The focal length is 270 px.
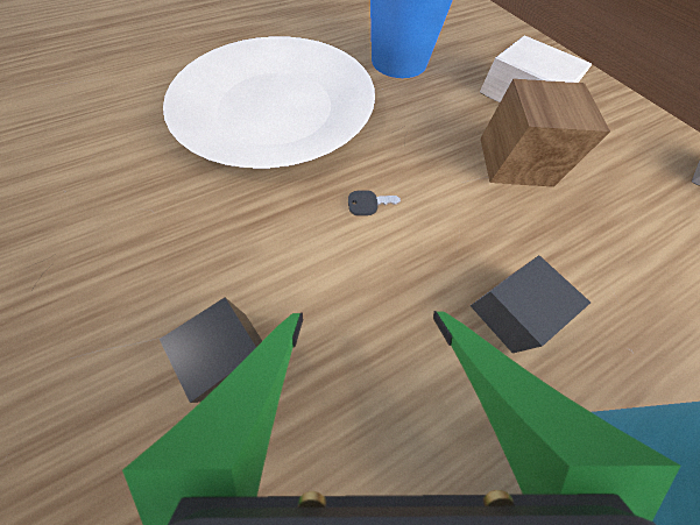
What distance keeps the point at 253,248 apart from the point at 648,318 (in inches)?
10.42

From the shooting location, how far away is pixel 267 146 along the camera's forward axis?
0.749 feet

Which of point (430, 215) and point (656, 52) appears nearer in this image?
point (430, 215)

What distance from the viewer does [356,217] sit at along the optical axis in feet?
0.68

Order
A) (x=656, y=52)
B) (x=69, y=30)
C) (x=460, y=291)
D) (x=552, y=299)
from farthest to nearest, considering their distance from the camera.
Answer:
(x=656, y=52)
(x=69, y=30)
(x=460, y=291)
(x=552, y=299)

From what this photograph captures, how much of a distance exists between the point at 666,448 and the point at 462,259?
123 millimetres

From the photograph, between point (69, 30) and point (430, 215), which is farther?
point (69, 30)

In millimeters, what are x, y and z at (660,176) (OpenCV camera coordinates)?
(263, -73, 234)

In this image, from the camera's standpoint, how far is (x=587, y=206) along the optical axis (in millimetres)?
217

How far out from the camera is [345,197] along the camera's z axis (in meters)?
0.21

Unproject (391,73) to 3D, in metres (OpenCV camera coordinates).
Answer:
(0.043, -0.197, 0.282)

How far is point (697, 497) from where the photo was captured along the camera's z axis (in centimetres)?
7.8

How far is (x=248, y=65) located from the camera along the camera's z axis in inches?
10.70

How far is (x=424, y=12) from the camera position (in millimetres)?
230

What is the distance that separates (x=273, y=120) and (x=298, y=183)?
7.5 centimetres

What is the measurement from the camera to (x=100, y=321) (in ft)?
0.54

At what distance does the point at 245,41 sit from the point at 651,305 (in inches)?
16.12

